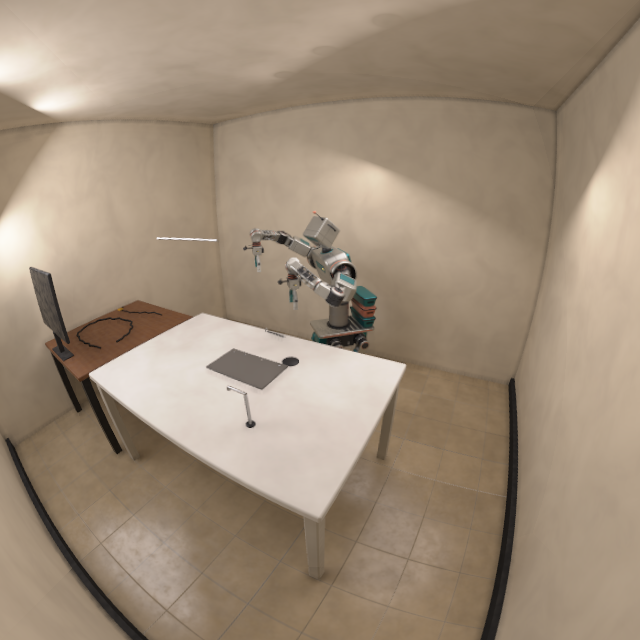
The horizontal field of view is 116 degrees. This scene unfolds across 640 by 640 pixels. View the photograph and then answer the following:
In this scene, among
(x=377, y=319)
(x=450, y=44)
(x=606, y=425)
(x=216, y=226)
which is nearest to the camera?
(x=606, y=425)

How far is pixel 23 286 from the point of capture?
1.695m

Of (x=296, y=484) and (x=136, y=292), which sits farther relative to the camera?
(x=136, y=292)

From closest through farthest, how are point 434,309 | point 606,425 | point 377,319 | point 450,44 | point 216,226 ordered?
1. point 606,425
2. point 450,44
3. point 434,309
4. point 377,319
5. point 216,226

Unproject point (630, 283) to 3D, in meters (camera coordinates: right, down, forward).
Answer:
(1.123, -0.132, 0.737)

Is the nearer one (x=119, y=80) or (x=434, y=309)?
(x=119, y=80)

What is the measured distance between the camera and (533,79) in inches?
46.90

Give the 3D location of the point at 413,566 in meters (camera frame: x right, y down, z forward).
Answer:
(0.486, 1.281, 1.234)

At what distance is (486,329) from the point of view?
8.414 feet

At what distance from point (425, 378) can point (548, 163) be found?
219.8 centimetres

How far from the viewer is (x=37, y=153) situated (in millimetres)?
1503

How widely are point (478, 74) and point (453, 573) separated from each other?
287.3 centimetres

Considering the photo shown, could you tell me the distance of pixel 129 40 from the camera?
2.757 ft

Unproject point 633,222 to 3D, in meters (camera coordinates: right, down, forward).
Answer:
(1.157, -0.360, 0.707)

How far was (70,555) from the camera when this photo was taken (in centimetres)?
97.3

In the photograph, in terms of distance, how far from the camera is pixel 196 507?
1.570 meters

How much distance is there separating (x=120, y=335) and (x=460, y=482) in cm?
263.0

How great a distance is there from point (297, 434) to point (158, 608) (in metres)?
1.225

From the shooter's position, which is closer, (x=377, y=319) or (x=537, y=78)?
(x=537, y=78)

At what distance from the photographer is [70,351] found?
5.965ft

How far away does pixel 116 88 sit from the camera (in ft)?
4.452

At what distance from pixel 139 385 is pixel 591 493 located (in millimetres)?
2083

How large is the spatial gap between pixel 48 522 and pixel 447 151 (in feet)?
12.693
